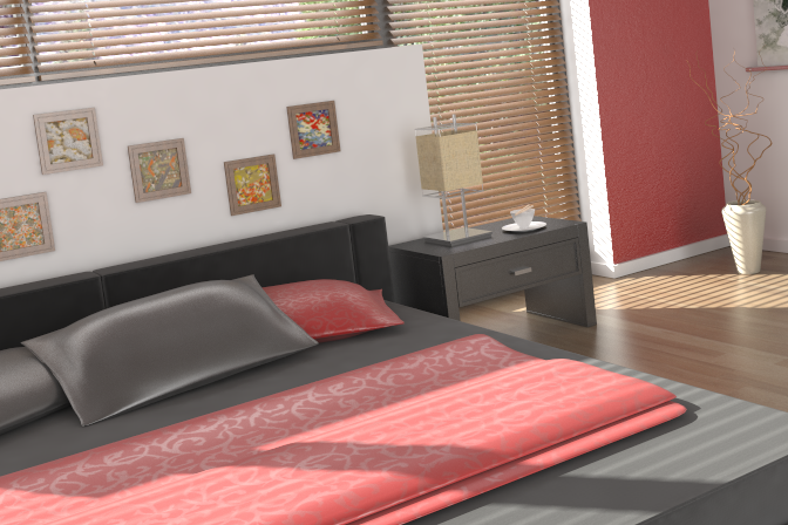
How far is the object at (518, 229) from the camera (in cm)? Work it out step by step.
Edges: (501, 229), (547, 224)
True size ≈ 18.5 cm
Size in pixels = √((547 - 501)² + (229 - 224)²) = 46 px
Focal length ≈ 1040 px
Depth = focal length × true size / size in pixels = 1040 × 18.5 / 46 = 418.3 cm
